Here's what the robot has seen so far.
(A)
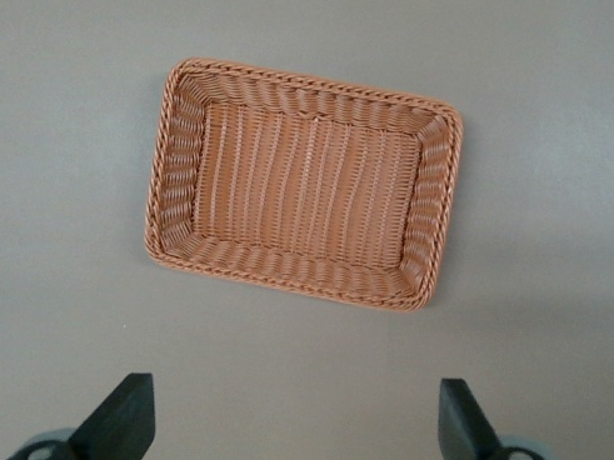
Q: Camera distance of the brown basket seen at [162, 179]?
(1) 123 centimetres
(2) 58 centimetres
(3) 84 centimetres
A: 2
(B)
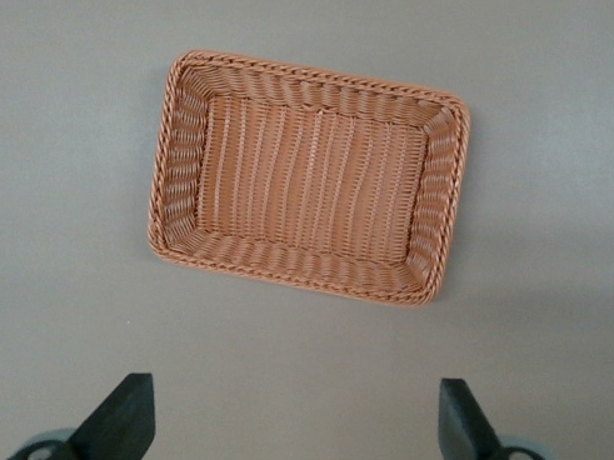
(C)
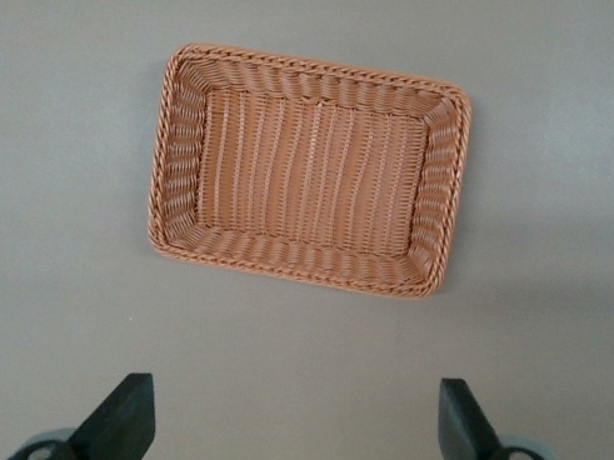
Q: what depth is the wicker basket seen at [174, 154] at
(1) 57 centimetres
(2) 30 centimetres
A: 1
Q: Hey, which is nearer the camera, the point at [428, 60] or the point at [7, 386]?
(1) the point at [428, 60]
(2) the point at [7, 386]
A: 1
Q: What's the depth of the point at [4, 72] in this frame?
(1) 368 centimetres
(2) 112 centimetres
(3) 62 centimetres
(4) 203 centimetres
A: 3
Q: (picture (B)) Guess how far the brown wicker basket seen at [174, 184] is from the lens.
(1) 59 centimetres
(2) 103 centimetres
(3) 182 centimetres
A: 1
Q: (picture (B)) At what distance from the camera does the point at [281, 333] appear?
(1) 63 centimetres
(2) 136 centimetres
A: 1
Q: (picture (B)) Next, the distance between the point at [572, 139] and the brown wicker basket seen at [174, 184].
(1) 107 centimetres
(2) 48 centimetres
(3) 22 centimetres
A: 2
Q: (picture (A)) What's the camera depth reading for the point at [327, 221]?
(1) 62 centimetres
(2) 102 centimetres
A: 1
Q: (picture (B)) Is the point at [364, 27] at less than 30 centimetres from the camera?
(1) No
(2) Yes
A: 1
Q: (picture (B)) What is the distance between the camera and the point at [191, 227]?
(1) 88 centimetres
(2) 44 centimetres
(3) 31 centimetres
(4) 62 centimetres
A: 4
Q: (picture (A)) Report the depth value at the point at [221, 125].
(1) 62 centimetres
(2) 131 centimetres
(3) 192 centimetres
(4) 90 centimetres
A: 1
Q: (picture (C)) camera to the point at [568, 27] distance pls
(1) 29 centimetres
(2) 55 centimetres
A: 2
